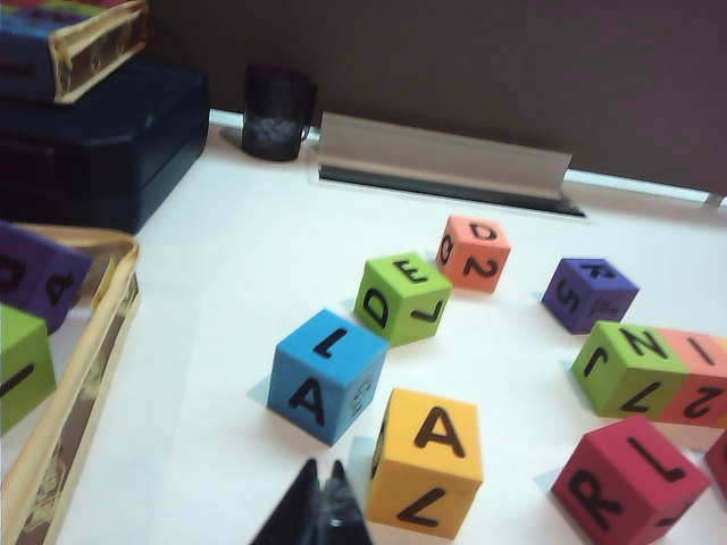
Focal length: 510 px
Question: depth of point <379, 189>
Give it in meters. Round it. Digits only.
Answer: 0.65

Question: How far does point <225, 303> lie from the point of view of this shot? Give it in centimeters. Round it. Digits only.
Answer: 40

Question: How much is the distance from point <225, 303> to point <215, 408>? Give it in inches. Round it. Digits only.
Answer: 4

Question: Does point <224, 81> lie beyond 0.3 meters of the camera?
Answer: Yes.

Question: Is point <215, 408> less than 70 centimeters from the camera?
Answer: Yes.

